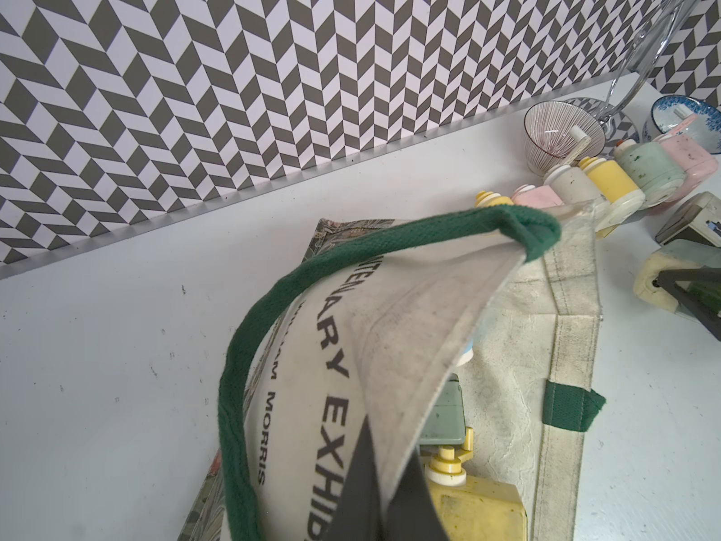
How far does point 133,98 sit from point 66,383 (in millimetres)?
313

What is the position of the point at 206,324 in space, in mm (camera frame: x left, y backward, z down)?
(198, -387, 67)

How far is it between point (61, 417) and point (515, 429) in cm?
47.5

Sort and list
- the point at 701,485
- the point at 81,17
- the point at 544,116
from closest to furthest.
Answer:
the point at 81,17 → the point at 701,485 → the point at 544,116

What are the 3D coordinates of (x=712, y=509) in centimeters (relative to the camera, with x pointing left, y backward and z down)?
(-37.8, -31.3, 24.0)

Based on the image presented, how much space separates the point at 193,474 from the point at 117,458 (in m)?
0.083

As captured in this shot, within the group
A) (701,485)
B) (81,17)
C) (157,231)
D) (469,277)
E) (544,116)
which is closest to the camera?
(469,277)

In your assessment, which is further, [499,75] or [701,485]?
[499,75]

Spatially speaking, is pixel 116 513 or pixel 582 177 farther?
pixel 582 177

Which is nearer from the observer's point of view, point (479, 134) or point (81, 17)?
point (81, 17)

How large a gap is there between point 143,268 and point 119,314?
65 millimetres

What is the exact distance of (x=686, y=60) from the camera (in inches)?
25.65

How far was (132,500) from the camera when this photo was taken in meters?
0.291

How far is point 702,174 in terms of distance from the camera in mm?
424

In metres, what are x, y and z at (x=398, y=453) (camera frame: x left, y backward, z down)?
(-0.009, -0.068, 0.039)

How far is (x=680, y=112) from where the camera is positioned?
49.4 cm

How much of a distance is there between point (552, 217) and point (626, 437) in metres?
0.400

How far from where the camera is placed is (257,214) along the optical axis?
1.546 ft

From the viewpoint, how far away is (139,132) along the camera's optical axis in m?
0.370

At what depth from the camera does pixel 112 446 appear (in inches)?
12.32

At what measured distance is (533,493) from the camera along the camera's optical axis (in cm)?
27.1

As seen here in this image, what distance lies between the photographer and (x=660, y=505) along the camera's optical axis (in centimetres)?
31.0

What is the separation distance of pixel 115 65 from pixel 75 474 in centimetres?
39.3
